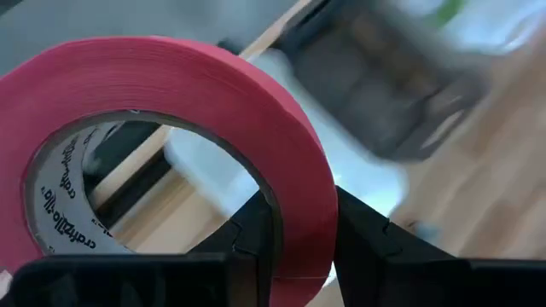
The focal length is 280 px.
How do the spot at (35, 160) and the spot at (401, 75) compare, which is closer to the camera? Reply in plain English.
Should be the spot at (35, 160).
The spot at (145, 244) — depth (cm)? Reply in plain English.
Depth: 30.3 cm.
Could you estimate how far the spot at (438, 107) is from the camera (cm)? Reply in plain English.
The spot at (438, 107) sits about 34.6 cm away.
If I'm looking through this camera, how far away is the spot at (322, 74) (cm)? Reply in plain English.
I'd say 36.4 cm.
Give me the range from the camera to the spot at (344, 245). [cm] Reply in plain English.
It's about 8.1 cm away.
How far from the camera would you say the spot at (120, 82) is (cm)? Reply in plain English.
The depth is 7.2 cm.
